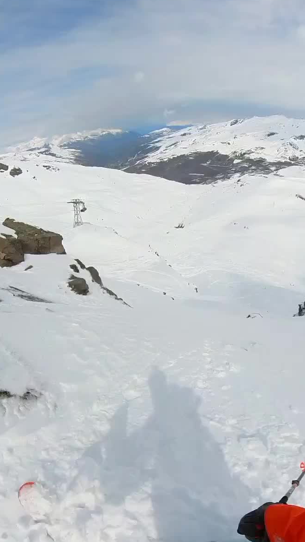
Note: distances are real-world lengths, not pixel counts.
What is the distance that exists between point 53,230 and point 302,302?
24893mm

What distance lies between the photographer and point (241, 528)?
2.86 meters

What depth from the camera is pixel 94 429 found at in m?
5.05

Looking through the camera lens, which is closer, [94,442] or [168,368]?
[94,442]

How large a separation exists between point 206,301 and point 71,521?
63.9 feet

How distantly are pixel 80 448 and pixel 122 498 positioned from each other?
0.90 metres

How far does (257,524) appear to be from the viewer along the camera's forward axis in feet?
9.21

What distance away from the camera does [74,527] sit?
377 centimetres

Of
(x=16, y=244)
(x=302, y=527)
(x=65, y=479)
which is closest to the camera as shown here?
(x=302, y=527)

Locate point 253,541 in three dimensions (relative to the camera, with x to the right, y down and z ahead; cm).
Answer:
(81, 217, 288)

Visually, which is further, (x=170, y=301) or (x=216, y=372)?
(x=170, y=301)

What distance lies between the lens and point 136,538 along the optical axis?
3728 millimetres

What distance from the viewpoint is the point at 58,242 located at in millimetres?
21380

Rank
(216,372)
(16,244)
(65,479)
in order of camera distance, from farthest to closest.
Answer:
(16,244), (216,372), (65,479)

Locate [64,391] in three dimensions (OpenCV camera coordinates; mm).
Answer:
(-1295, 1790, 5591)

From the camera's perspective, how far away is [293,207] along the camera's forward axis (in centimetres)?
6407

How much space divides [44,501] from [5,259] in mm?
14799

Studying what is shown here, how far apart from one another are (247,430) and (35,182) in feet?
273

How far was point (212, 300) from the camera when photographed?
84.3ft

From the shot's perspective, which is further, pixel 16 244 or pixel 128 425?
pixel 16 244

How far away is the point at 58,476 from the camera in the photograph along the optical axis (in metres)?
4.24

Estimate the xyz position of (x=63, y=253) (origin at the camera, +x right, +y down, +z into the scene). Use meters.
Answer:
(-4.66, -0.78, 20.93)

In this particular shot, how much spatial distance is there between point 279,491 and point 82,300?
34.3ft
